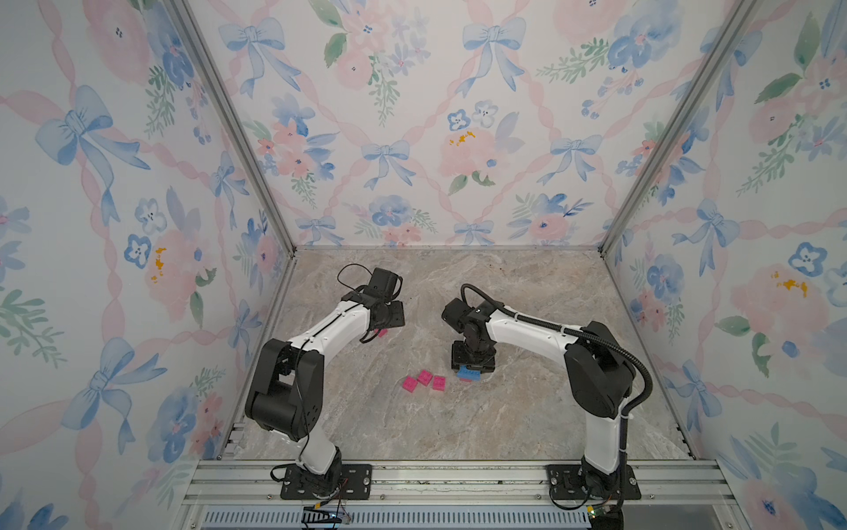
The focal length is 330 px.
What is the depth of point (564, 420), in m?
0.85
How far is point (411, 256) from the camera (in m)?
1.21
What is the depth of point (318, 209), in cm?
113.4
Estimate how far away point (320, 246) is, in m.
1.26
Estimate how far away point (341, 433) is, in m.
0.83
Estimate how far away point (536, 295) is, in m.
1.10
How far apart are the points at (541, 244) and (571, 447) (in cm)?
72.2
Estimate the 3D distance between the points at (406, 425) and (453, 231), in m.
0.69
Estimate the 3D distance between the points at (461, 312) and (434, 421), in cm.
30.6
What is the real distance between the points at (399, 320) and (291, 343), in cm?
38.3
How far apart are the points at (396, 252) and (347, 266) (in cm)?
44.5
